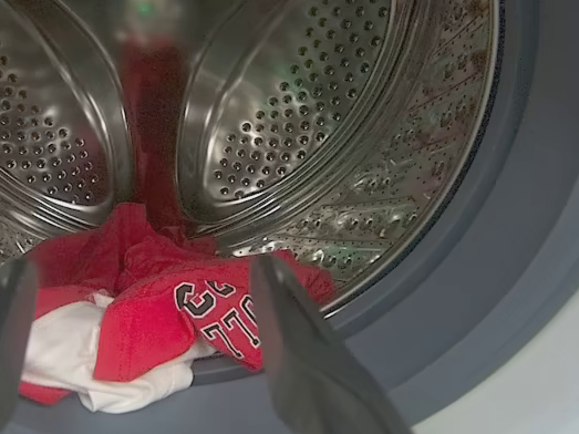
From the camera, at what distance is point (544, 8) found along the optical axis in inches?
8.23

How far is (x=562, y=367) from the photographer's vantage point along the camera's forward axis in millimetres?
259

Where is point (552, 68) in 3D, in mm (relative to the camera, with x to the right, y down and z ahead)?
(90, -53, 213)

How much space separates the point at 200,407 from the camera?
26.6 cm

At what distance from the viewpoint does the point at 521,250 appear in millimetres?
230

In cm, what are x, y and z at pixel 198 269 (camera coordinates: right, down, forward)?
(-4.8, 2.9, 28.9)

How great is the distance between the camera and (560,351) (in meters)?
0.25

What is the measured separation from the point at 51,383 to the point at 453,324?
17.8 centimetres

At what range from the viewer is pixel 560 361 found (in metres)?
0.26

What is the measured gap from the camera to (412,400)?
0.25 meters

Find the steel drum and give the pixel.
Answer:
(9, 76)

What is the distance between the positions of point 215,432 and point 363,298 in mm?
98

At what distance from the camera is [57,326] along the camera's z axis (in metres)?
0.25
